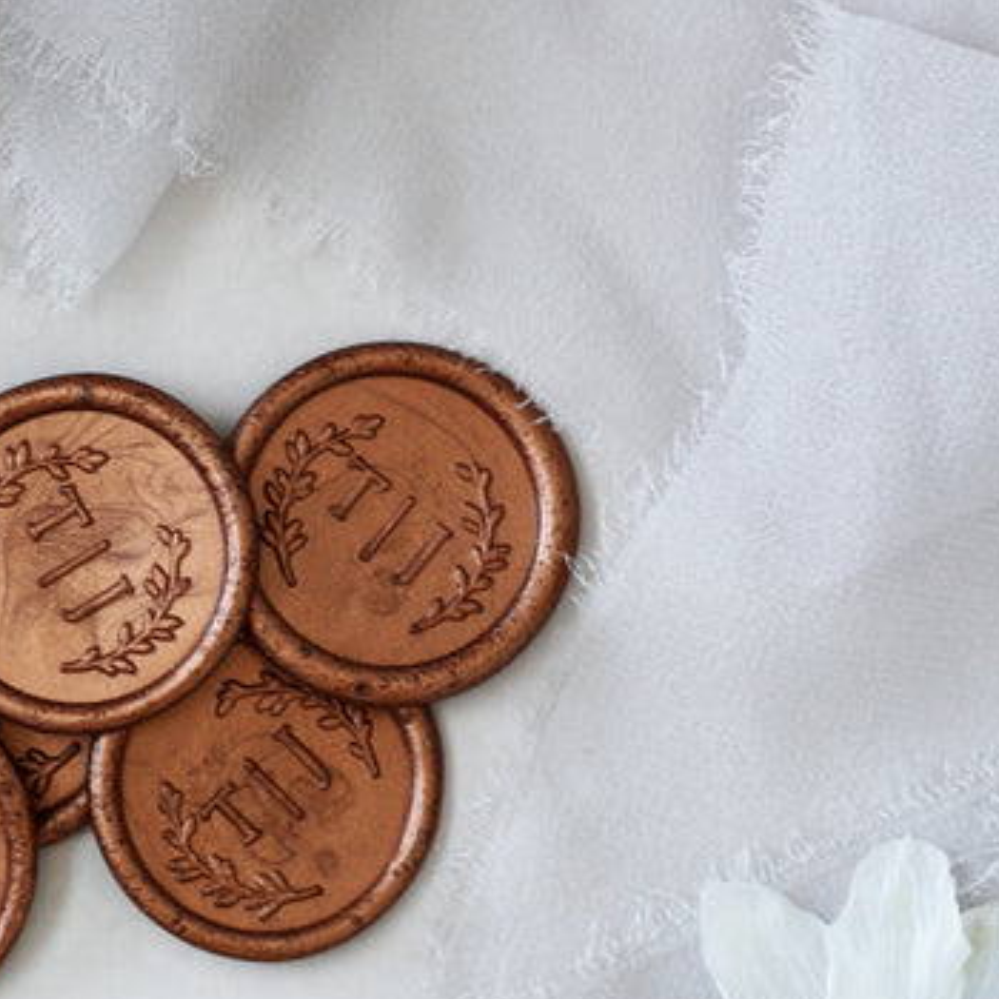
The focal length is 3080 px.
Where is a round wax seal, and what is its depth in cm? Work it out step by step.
Location: (403, 520)
Edges: (398, 343), (409, 703)
Span in pixels = sqrt((409 - 398)**2 + (703 - 343)**2) = 360 px
Real span ~ 3.0 cm
Distance from the camera = focal length * real span / span in pixels = 3080 * 3.0 / 360 = 25.7 cm
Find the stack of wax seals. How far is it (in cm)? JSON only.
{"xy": [138, 675], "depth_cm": 25.6}
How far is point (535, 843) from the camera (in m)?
0.257
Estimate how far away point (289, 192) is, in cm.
25.7
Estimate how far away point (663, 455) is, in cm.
25.6
